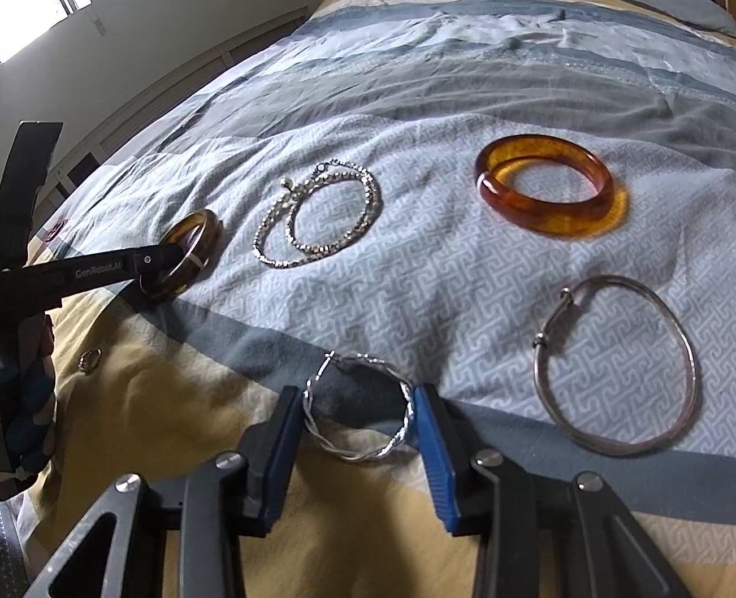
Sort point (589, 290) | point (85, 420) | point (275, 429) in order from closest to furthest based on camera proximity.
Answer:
point (275, 429), point (589, 290), point (85, 420)

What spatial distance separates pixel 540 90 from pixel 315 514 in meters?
0.308

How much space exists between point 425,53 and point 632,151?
290mm

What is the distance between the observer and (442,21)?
18.92 inches

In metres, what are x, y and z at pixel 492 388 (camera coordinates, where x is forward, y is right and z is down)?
(0.104, 0.040, 0.028)

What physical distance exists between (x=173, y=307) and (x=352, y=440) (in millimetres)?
135

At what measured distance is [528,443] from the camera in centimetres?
9.0

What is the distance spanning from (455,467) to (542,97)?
0.260 meters

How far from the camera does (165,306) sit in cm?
18.1

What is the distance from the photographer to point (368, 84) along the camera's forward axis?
0.302 metres

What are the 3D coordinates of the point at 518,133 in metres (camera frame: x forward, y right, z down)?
(0.183, 0.093, -0.102)

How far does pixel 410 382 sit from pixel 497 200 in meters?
0.092

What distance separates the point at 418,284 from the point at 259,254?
9.1 cm

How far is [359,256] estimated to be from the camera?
0.505 ft

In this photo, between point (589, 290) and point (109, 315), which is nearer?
point (589, 290)

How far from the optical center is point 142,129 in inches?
41.42

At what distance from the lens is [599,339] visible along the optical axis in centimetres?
10.2

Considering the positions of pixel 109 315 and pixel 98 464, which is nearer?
pixel 98 464

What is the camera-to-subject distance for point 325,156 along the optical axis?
0.223m

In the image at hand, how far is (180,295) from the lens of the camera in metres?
0.183

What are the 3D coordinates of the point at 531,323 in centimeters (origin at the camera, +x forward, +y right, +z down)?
(11.3, 5.7, 0.8)

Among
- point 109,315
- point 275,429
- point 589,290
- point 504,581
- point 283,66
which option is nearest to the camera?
point 504,581

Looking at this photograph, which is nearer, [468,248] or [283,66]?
[468,248]
